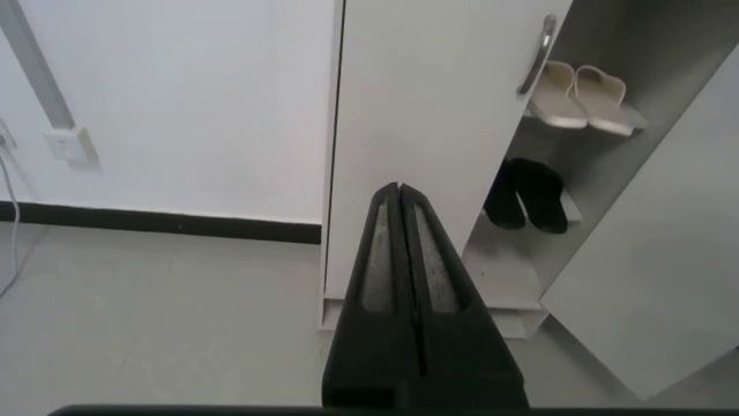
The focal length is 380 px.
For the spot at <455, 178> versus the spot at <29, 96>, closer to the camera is the spot at <455, 178>.
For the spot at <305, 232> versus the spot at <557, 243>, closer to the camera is the spot at <557, 243>.
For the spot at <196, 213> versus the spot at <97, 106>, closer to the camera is the spot at <97, 106>.
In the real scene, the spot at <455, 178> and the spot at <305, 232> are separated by twenty-three inches, point to point.
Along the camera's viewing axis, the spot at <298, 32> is twenty-eight inches out.
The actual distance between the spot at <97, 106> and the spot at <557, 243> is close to forty-one inches.
